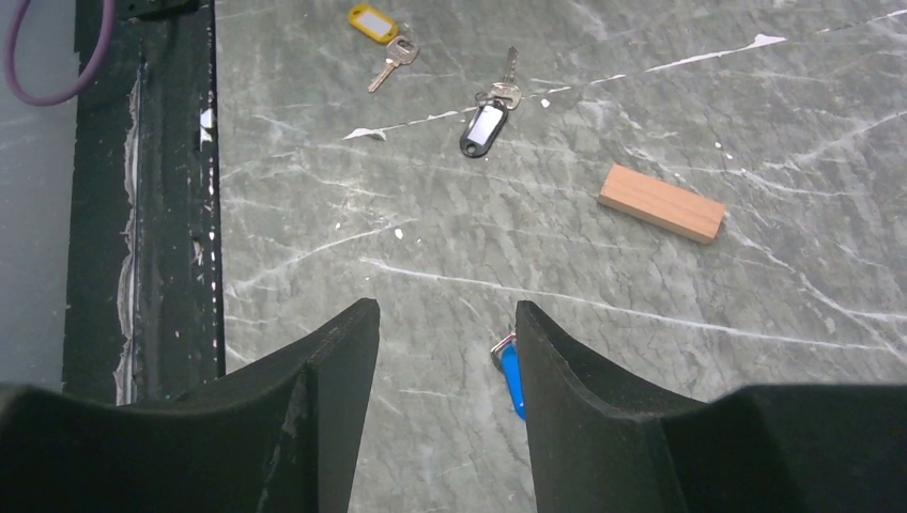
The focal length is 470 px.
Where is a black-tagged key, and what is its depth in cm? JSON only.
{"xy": [489, 118], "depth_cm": 33.8}
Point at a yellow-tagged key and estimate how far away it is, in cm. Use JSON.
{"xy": [382, 31], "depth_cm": 36.9}
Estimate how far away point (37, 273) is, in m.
0.35
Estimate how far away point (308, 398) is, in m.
0.08
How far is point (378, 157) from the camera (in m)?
0.34
